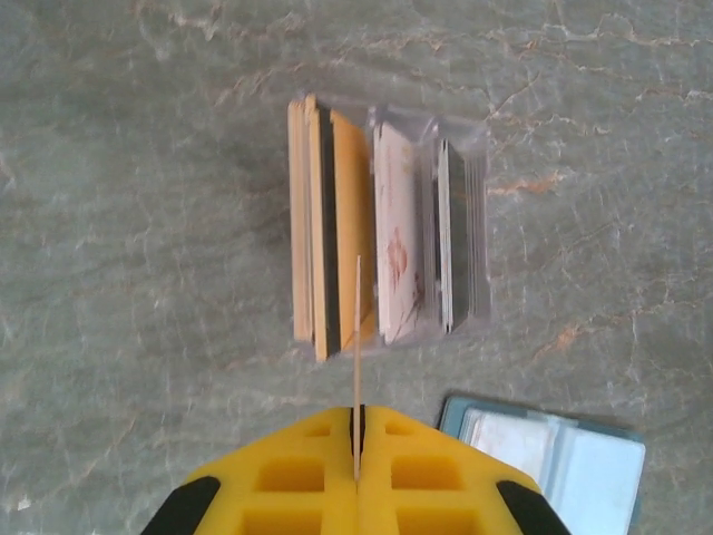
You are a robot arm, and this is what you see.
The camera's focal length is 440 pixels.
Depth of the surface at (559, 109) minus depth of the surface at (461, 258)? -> The extra depth of the surface at (559, 109) over the surface at (461, 258) is 0.075m.
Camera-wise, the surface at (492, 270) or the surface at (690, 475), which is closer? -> For the surface at (492, 270) versus the surface at (690, 475), closer to the camera is the surface at (492, 270).
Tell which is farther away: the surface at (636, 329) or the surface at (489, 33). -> Out of the surface at (636, 329) and the surface at (489, 33), the one further from the camera is the surface at (636, 329).
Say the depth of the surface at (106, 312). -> The surface at (106, 312) sits 0.199m from the camera.
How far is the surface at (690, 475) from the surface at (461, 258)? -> Measured point to point, the surface at (690, 475) and the surface at (461, 258) are 0.281m apart.
